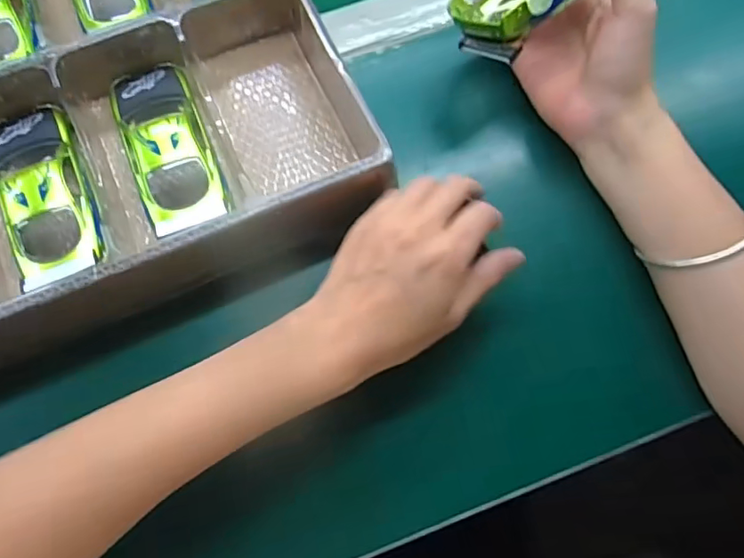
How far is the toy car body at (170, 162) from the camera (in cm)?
33.1
